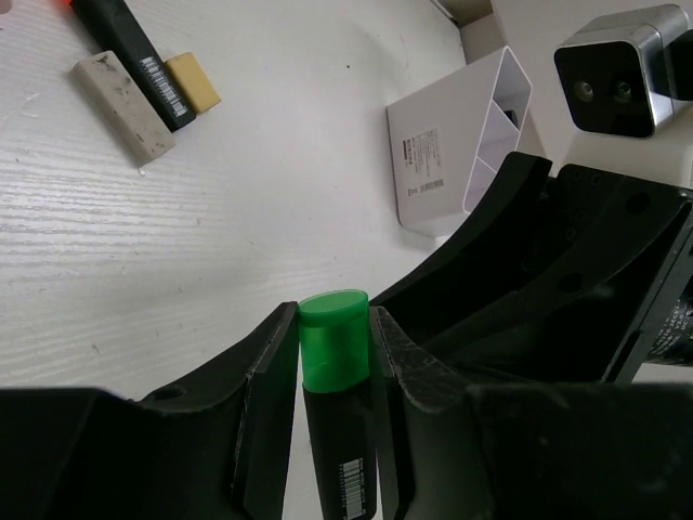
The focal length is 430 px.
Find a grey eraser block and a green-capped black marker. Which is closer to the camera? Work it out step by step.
Grey eraser block: at (102, 75), depth ≈ 20.6 cm
Green-capped black marker: at (332, 324), depth ≈ 14.0 cm
Compare the depths: 14.0 < 20.6
Closer: green-capped black marker
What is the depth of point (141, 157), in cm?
22.3
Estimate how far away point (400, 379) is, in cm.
8.0
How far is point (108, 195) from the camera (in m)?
0.209
